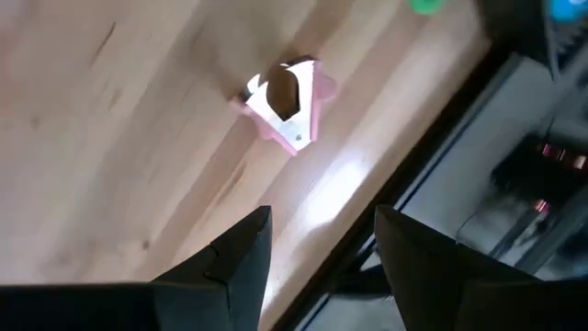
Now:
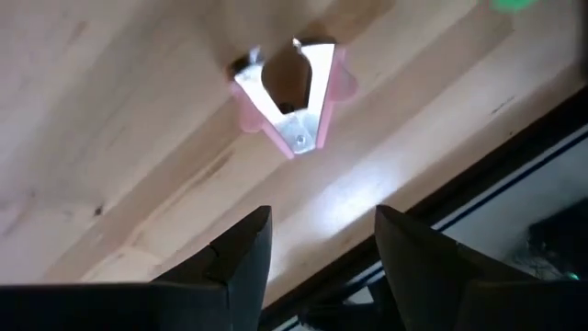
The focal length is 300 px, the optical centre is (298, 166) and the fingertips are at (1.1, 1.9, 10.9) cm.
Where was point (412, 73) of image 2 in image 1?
[367, 67]
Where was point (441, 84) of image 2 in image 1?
[389, 68]
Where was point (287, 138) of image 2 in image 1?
[289, 139]
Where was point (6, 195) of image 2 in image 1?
[70, 250]
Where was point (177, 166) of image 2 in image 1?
[204, 188]
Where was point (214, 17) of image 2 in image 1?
[216, 62]
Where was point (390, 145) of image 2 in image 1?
[365, 124]
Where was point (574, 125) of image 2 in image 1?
[493, 74]
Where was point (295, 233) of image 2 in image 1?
[304, 225]
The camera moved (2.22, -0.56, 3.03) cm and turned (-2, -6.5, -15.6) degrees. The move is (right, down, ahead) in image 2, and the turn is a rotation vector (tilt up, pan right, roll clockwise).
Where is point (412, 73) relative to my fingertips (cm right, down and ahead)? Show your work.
In image 1: (367, 67)
Lens distortion: small
Corrected for the turn = (367, 67) rotated by (2, 6.5, 15.6) degrees = (432, 79)
Parallax in x = 432 - 412 = 20 px
Pixels from centre = 432 - 298 = 134 px
Depth = (focal length * move right - pixels from centre * move ahead) / parallax = (300 * 2.22 - 134 * 3.03) / 20 = (666 - 406.02) / 20 = 259.98 / 20 = 13.0 cm
Right of the camera = (x - centre x) * depth / focal length = (412 - 298) * 13.0 / 300 = 4.9 cm
Down from the camera = (y - centre y) * depth / focal length = (73 - 166) * 13.0 / 300 = -4.0 cm
Offset = (right, down, depth) - fingertips = (4.9, -4.0, 13.0) - (1.1, 1.9, 10.9) = (3.8, -5.9, 2.1) cm
Between the fingers? no
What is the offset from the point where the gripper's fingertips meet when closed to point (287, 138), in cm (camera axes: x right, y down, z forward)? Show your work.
In image 1: (289, 139)
Lens distortion: small
Corrected for the turn = (289, 139) rotated by (2, 6.5, 15.6) degrees = (332, 132)
Parallax in x = 332 - 287 = 45 px
Pixels from centre = 332 - 298 = 34 px
Depth = (focal length * move right - pixels from centre * move ahead) / parallax = (300 * 2.22 - 34 * 3.03) / 45 = (666 - 103.02) / 45 = 562.98 / 45 = 12.5 cm
Right of the camera = (x - centre x) * depth / focal length = (287 - 298) * 12.5 / 300 = -0.5 cm
Down from the camera = (y - centre y) * depth / focal length = (138 - 166) * 12.5 / 300 = -1.2 cm
Offset = (right, down, depth) - fingertips = (-0.5, -1.2, 12.5) - (1.1, 1.9, 10.9) = (-1.6, -3.1, 1.6) cm
Between the fingers? no
